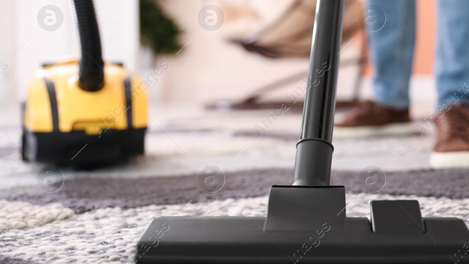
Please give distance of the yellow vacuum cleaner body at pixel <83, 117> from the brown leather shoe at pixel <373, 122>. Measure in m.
0.863 m
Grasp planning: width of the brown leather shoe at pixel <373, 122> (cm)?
10.0 cm
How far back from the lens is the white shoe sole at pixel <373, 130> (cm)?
200.1 cm
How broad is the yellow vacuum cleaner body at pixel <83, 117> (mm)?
260 mm
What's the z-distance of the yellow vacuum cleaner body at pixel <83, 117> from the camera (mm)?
1452 mm
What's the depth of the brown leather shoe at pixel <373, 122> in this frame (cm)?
199.9 cm
